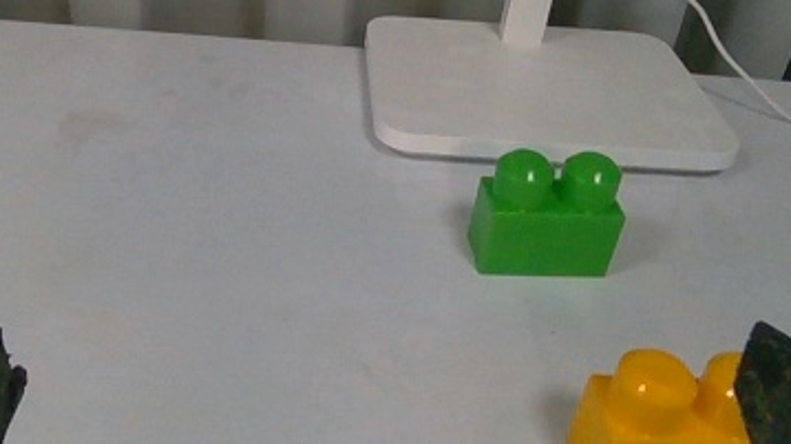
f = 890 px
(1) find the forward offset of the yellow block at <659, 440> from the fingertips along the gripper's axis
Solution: 0.138 metres
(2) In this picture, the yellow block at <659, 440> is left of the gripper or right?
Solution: right
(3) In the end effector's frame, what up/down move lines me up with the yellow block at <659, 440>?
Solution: down: 0.158 metres
